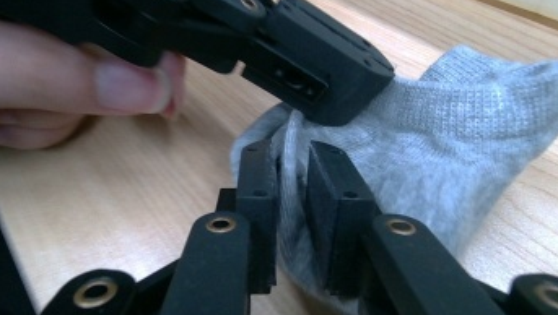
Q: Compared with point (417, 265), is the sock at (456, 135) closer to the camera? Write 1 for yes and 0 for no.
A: 0
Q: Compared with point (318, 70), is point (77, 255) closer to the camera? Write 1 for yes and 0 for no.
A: 0
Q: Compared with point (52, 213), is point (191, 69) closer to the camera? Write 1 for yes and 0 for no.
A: 0
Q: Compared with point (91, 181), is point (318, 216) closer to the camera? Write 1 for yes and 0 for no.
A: 1
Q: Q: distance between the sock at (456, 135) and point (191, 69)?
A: 12.4 cm
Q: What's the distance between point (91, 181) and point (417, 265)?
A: 12.4 cm
